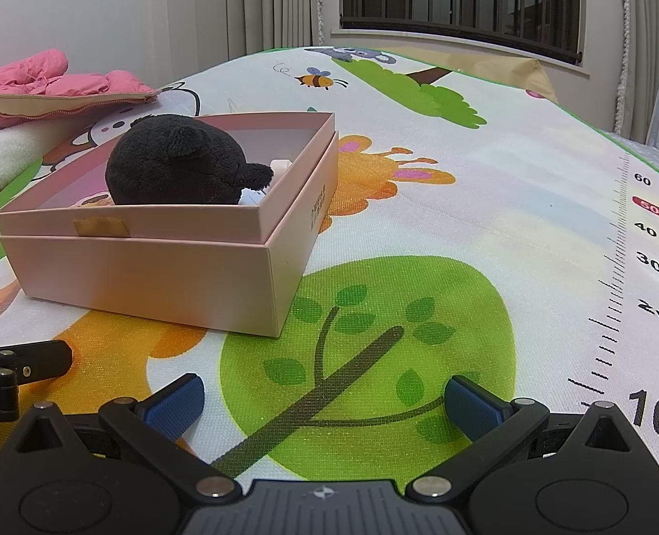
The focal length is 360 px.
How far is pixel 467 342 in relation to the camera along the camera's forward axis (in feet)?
0.55

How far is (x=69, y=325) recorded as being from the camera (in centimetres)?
17.6

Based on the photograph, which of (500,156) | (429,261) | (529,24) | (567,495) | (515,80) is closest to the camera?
(567,495)

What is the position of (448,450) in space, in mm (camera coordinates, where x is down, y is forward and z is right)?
(68, 121, 45)

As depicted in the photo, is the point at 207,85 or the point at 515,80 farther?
the point at 515,80

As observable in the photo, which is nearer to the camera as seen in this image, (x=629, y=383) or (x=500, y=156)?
(x=629, y=383)

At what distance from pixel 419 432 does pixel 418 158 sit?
0.32m

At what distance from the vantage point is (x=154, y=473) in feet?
0.17

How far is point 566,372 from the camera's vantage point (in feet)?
0.47

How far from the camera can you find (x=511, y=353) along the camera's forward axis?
0.519ft

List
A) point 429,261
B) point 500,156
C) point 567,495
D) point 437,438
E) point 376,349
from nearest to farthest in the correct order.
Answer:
point 567,495 → point 437,438 → point 376,349 → point 429,261 → point 500,156

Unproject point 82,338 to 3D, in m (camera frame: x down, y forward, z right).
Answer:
(0.037, 0.168, -0.137)

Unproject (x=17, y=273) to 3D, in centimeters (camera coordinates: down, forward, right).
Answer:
(0.0, 17.9, -20.7)

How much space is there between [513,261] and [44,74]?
796mm

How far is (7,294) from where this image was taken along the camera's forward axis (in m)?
0.20

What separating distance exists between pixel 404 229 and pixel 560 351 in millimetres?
136

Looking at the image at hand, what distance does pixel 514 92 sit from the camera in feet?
2.02

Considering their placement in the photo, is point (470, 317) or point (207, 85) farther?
point (207, 85)

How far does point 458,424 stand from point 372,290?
9.7cm

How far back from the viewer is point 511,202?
0.30 metres

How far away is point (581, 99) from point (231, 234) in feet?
7.38

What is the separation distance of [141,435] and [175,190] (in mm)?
143

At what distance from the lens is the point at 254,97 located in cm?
48.9
